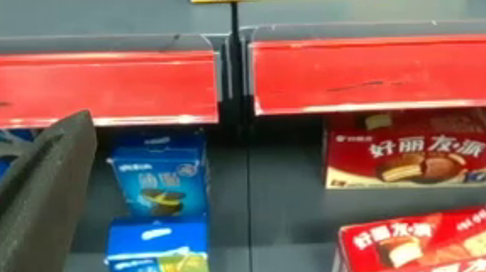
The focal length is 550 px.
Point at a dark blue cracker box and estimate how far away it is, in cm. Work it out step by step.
Pixel: (160, 159)
Endpoints: (117, 175), (207, 175)
Size in the image = 207 - 117 = 90 px
Actual size ~ 9.0 cm
Depth = focal length * actual size / size in the image = 550 * 9.0 / 90 = 55.0 cm
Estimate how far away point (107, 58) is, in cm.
25.7
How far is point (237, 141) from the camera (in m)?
0.71
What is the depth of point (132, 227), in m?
0.49
